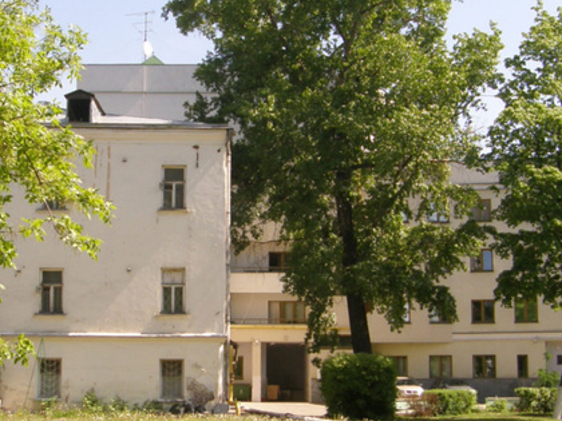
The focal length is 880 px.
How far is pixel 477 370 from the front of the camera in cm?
5402

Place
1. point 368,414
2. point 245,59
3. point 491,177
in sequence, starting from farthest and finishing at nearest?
1. point 491,177
2. point 245,59
3. point 368,414

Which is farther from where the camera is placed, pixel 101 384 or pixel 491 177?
pixel 491 177

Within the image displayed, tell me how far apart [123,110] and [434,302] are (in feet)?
87.4

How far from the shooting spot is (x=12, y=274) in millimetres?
31768

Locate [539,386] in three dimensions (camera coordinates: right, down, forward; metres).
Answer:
(13.09, 9.04, 46.31)

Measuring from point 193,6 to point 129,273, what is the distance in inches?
506

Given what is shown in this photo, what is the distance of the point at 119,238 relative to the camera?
3234cm

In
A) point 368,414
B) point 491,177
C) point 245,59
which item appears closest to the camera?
point 368,414

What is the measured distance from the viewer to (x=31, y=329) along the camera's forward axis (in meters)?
31.7

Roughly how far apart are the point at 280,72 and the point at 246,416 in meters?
13.6

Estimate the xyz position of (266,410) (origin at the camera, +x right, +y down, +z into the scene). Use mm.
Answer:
(-609, 8417, 36674)

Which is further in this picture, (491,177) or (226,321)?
(491,177)

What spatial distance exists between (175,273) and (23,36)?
2106 cm

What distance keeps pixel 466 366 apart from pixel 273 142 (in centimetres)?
2649

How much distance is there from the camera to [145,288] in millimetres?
32153

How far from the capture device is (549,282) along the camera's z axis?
35297 mm

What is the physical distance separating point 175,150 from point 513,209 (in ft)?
43.0

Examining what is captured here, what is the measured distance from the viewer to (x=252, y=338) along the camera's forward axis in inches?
1979

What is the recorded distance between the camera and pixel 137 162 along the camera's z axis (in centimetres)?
3287

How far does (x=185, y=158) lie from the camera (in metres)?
33.0

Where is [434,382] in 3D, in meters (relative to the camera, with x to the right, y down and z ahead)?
(8.94, 10.21, 52.84)
